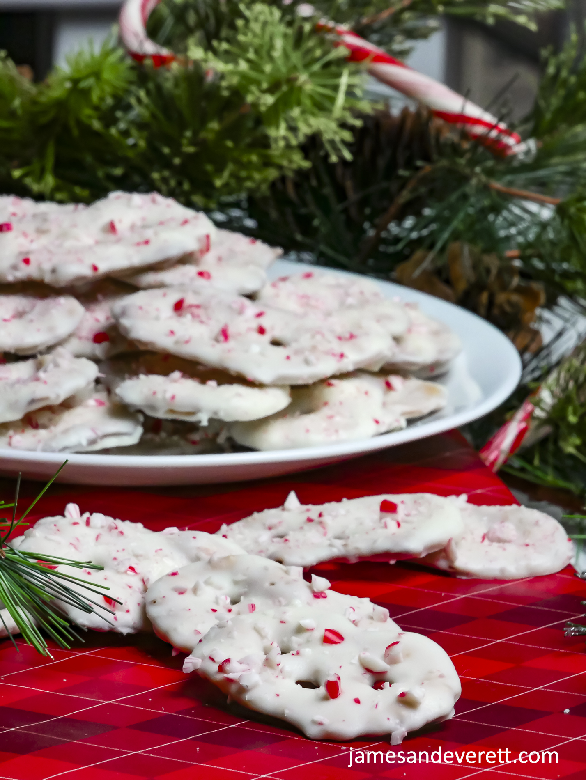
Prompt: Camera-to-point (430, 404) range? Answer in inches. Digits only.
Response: 15.5

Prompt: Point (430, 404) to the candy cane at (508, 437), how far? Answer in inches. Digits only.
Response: 1.6

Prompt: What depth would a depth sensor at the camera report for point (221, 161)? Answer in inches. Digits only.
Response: 18.7

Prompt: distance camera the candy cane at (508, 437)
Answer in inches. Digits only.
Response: 16.6

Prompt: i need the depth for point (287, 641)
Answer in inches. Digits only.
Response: 11.3

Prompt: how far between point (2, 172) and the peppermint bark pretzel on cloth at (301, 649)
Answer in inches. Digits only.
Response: 10.8

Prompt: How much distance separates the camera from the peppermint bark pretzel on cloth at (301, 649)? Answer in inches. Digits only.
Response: 11.2

